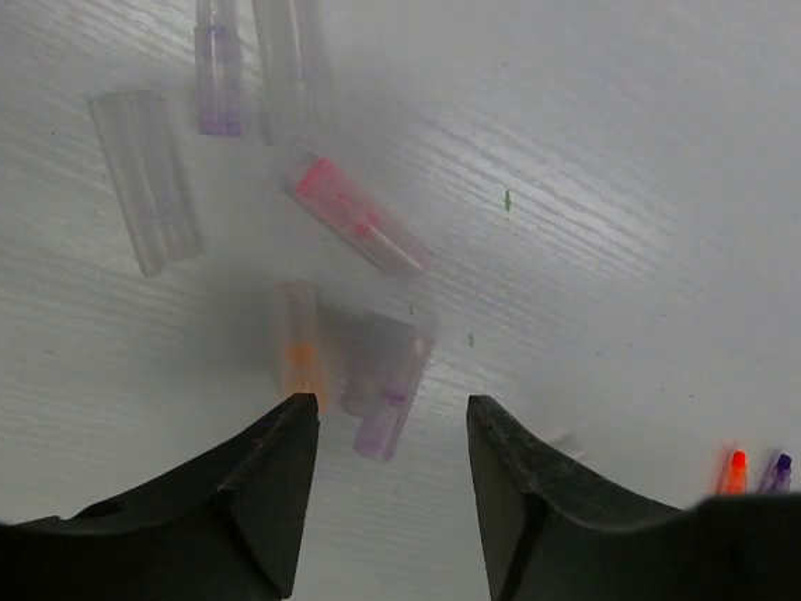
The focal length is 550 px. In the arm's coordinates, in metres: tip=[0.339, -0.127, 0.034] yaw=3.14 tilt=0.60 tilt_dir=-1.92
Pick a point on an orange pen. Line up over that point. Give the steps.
Orange pen: at (298, 305)
Going straight down, the gripper lands at: (378, 376)
Error right in the image ≈ -0.023 m
Error up in the image ≈ 0.025 m
Image right, in the arm's axes = (cos(yaw), sin(yaw)) = (cos(3.14), sin(3.14)) = (-1.000, 0.002)
Image up, in the arm's axes = (-sin(yaw), cos(yaw)) = (-0.002, -1.000)
Move = error right * image right + error up * image up = -0.023 * (-1.000, 0.002) + 0.025 * (-0.002, -1.000) = (0.023, -0.025) m
New position = tip + move = (0.339, -0.127) + (0.023, -0.025) = (0.362, -0.152) m
Distance to move = sqrt(0.023^2 + (-0.025)^2) = 0.034 m
Already lined up (within 0.02 m)? 0.034 >= 0.02, so no
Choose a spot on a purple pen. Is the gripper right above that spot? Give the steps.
Purple pen: at (219, 59)
Going straight down, the gripper lands at: (378, 376)
Error right in the image ≈ -0.036 m
Error up in the image ≈ 0.086 m
Image right, in the arm's axes = (cos(yaw), sin(yaw)) = (cos(3.14), sin(3.14)) = (-1.000, 0.002)
Image up, in the arm's axes = (-sin(yaw), cos(yaw)) = (-0.002, -1.000)
Move = error right * image right + error up * image up = -0.036 * (-1.000, 0.002) + 0.086 * (-0.002, -1.000) = (0.036, -0.086) m
New position = tip + move = (0.339, -0.127) + (0.036, -0.086) = (0.375, -0.213) m
Distance to move = sqrt(0.036^2 + (-0.086)^2) = 0.093 m
Lined up (within 0.02 m)? 0.093 >= 0.02, so no
